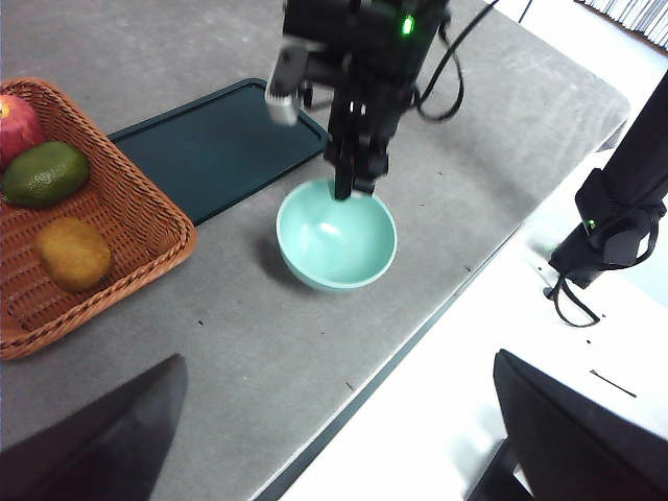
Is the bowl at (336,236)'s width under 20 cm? Yes.
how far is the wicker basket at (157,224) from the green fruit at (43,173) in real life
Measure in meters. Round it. Best guess: 0.12 m.
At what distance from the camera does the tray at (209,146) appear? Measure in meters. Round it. About 0.60 m.
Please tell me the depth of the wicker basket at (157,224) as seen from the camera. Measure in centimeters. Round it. I'd estimate 47 cm.
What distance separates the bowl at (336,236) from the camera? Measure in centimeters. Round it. I'd estimate 53 cm.
